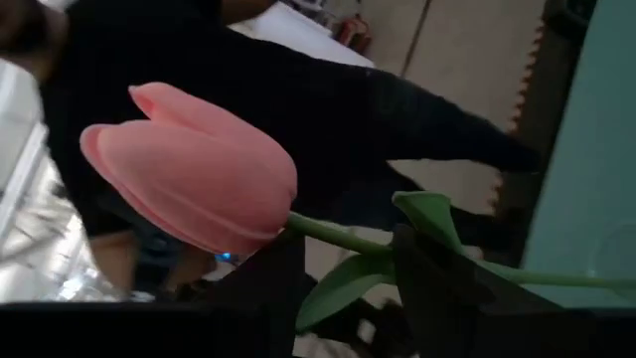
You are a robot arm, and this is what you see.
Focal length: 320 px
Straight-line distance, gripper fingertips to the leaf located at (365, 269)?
The fingertips are 13 millimetres from the leaf located at (365, 269).
